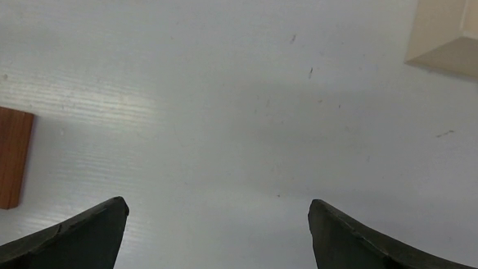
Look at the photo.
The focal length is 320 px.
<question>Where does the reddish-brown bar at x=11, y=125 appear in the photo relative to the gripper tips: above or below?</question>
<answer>Above.</answer>
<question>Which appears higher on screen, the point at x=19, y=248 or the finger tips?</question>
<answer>The finger tips.</answer>
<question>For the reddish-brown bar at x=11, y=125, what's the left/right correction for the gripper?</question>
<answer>Left by 18.7cm.</answer>
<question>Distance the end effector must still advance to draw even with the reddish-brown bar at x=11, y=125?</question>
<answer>Around 12.6cm.</answer>
